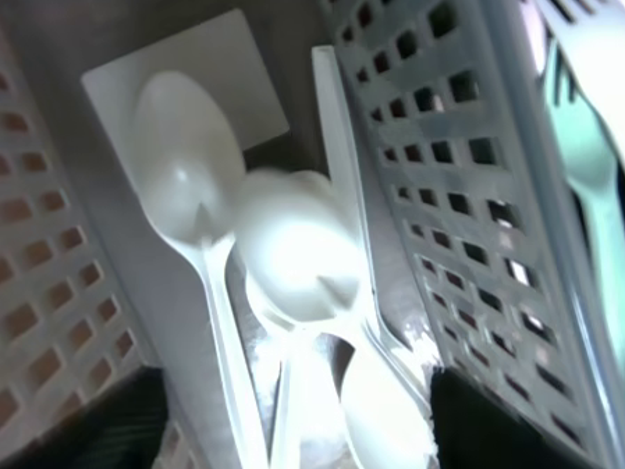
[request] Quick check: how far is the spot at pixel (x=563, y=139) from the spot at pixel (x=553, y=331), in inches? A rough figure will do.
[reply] 4
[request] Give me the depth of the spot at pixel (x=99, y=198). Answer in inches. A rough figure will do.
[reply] 6
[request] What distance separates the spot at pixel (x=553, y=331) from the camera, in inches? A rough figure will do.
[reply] 4
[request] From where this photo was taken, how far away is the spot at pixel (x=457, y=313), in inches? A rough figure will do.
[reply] 6
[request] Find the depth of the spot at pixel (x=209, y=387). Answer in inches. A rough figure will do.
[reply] 7
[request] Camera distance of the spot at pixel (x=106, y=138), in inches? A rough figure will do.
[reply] 6
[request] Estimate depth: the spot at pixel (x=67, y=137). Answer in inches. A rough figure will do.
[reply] 6
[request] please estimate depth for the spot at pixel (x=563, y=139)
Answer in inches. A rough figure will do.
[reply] 6
